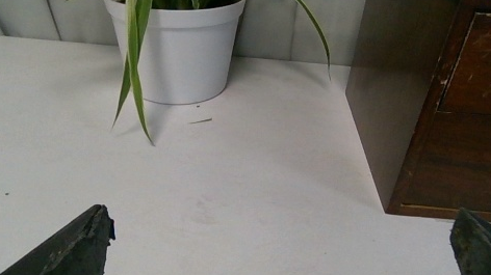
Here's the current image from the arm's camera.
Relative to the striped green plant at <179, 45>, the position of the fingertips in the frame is lower.
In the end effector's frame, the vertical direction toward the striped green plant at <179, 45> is down.
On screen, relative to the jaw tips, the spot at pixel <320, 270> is lower.
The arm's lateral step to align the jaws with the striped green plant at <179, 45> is 3 inches left.
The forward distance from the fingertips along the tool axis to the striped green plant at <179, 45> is 16 inches.
